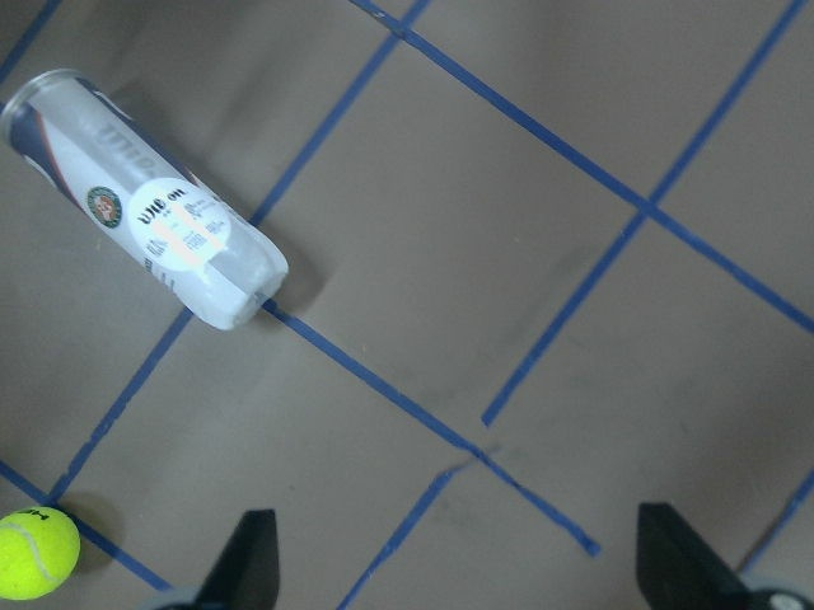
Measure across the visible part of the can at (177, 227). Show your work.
Actual span ≈ 21.6 cm
Endpoints: (21, 86), (262, 304)
Apparent span = √((262 − 21)² + (304 − 86)²) = 325 px
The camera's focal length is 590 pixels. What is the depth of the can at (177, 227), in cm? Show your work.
Distance from the camera = focal length × actual span / apparent span = 590 × 21.6 / 325 = 39.2 cm
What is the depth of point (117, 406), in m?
0.473
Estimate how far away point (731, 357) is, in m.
0.463
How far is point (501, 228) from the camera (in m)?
0.465
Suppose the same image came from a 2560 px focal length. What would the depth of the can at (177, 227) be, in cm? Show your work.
Distance from the camera = focal length × actual span / apparent span = 2560 × 21.6 / 325 = 170.1 cm
